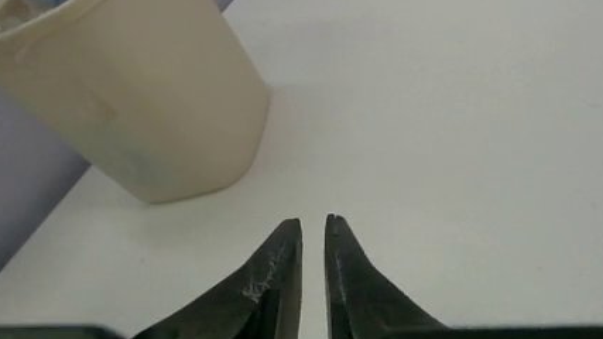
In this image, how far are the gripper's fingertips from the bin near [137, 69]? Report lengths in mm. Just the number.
401
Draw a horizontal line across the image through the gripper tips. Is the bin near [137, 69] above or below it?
above
